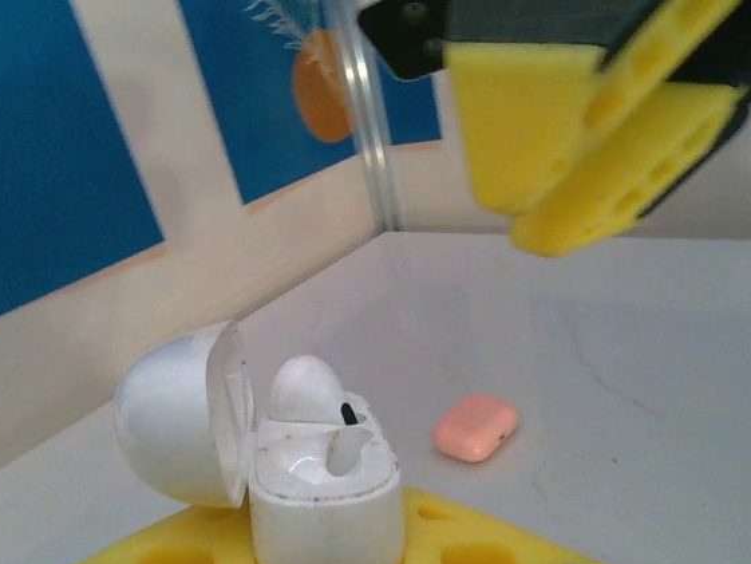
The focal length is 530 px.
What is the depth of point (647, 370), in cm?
39.7
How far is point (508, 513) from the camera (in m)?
0.314
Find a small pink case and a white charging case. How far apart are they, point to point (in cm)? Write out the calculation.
Small pink case: pixel (477, 426), depth: about 36.1 cm
White charging case: pixel (323, 515), depth: about 6.0 cm
Gap across the image: about 11.7 cm
Depth gap = 36.1 - 6.0 = 30.1 cm
Distance = sqrt(gap across the image^2 + depth gap^2) = sqrt(11.7^2 + 30.1^2) = 32.3 cm
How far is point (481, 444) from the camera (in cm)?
35.0
